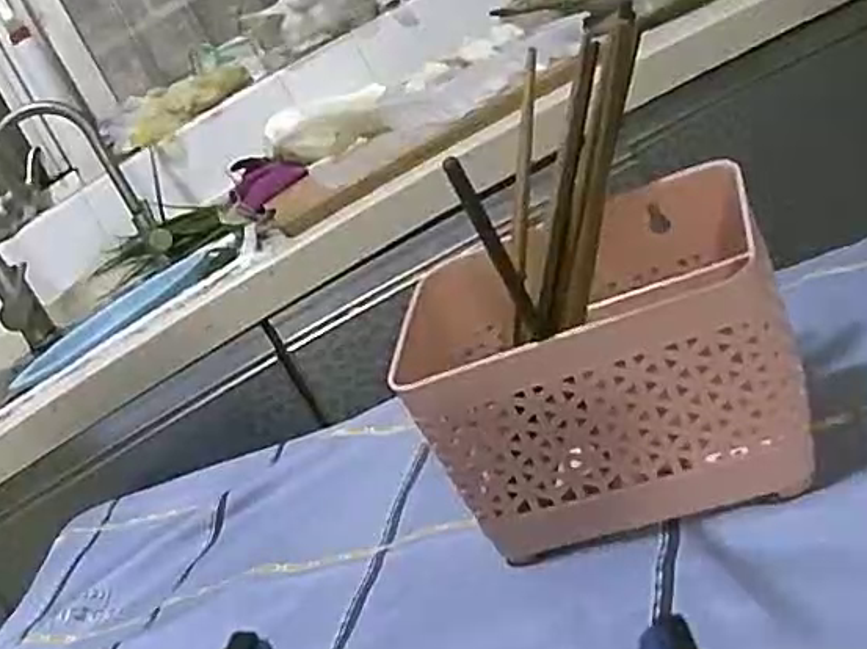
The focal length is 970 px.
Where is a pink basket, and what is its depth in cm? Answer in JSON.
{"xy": [670, 408], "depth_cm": 38.0}
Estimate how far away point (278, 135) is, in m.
1.20
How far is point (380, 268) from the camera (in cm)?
85.9
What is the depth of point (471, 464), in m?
0.42
